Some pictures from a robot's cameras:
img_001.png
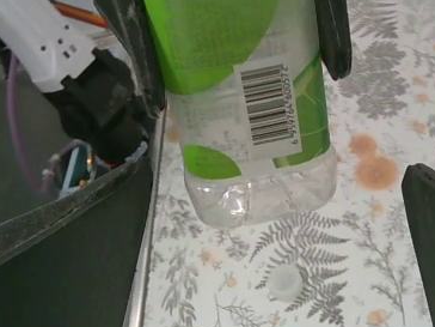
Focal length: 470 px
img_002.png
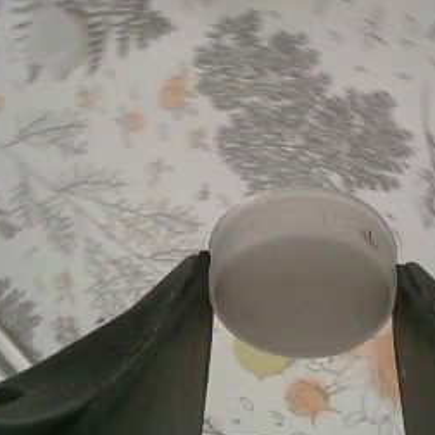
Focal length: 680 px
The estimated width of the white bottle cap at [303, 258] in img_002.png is 3.8 cm.
